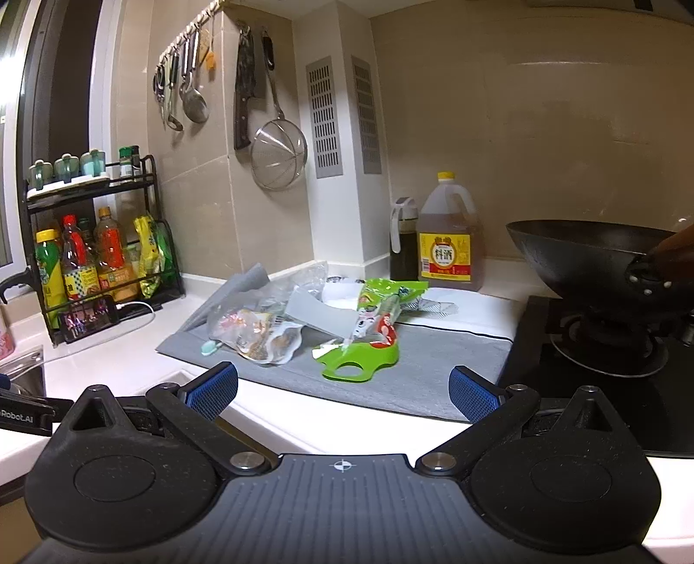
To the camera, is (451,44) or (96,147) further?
(96,147)

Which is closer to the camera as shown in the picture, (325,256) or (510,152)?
(510,152)

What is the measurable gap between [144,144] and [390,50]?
31.45 inches

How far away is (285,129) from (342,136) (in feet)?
0.430

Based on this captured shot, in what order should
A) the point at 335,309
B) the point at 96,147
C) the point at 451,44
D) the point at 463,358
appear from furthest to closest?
1. the point at 96,147
2. the point at 451,44
3. the point at 335,309
4. the point at 463,358

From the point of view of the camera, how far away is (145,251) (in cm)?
73.4

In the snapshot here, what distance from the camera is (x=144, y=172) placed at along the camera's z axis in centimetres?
77.8

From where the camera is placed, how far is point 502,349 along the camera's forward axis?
407 mm

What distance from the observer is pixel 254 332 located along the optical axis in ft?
1.494

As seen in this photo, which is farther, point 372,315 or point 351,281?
point 351,281

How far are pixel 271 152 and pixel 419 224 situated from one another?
1.171 ft

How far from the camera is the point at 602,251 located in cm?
24.2

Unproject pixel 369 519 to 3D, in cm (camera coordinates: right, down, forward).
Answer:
(0.4, 3.6, 4.2)

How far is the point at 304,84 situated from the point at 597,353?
0.825 metres

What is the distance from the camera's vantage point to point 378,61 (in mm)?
716

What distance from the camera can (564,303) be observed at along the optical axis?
1.318ft

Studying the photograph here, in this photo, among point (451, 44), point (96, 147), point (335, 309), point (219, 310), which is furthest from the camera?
point (96, 147)

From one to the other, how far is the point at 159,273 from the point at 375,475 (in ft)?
2.909

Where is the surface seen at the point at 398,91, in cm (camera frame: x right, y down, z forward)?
(13.9, -50.5, 71.8)

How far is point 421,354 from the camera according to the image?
1.390 ft

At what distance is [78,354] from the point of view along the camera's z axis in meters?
0.513

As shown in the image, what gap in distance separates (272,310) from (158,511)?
46.3cm

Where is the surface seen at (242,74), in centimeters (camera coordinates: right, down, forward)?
(-21.7, -45.8, 56.2)
